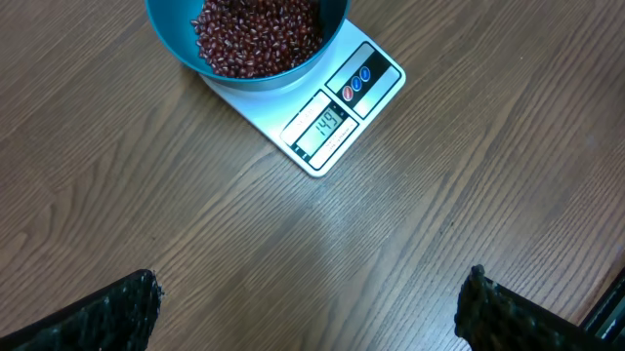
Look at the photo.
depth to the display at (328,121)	329 mm
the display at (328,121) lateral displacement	15 mm right
